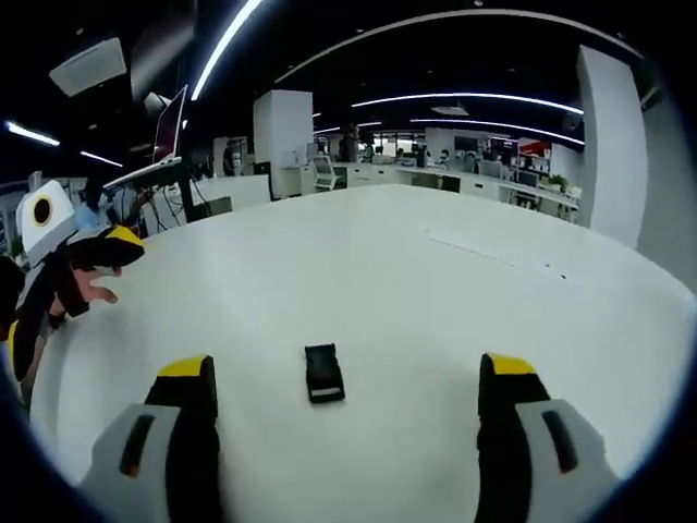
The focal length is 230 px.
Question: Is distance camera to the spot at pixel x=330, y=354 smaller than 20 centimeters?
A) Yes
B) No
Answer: A

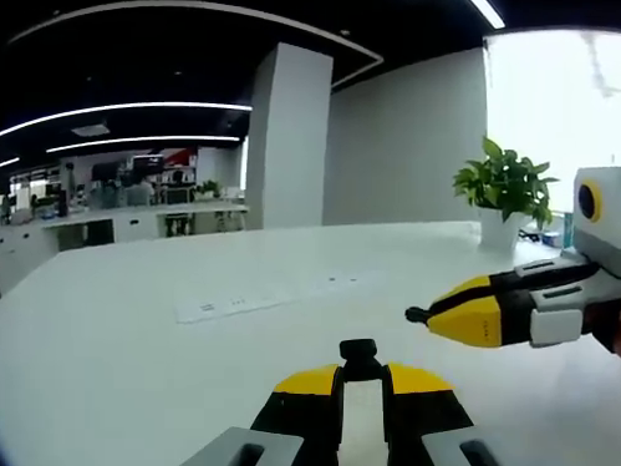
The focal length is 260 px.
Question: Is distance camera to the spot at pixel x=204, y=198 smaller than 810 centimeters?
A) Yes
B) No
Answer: A

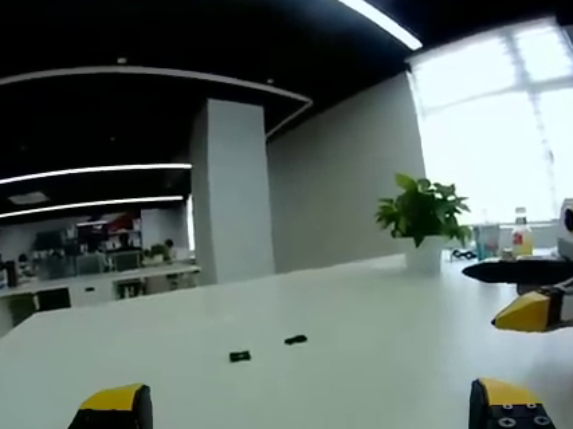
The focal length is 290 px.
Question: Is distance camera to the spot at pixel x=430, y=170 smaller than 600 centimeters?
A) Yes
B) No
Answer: A

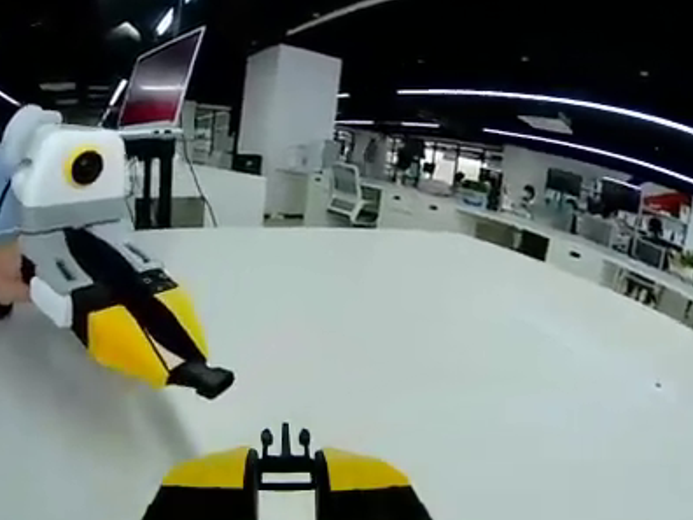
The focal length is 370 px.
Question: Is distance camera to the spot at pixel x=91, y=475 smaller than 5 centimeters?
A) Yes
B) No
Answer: B

